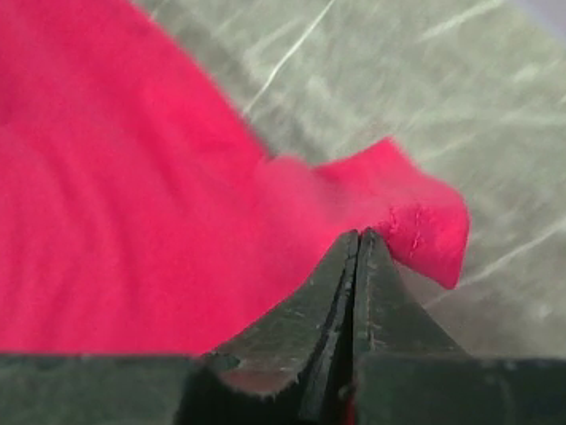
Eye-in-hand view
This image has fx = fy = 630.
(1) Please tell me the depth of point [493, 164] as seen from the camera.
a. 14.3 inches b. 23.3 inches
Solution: a. 14.3 inches
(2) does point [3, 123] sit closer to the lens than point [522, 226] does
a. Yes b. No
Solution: b. No
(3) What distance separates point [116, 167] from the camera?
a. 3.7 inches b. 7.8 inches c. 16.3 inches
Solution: c. 16.3 inches
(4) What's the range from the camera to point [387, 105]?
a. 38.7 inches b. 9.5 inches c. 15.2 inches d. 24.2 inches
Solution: c. 15.2 inches
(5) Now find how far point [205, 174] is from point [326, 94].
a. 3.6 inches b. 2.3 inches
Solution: a. 3.6 inches
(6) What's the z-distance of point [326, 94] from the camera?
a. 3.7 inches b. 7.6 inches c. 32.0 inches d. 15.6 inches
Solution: d. 15.6 inches
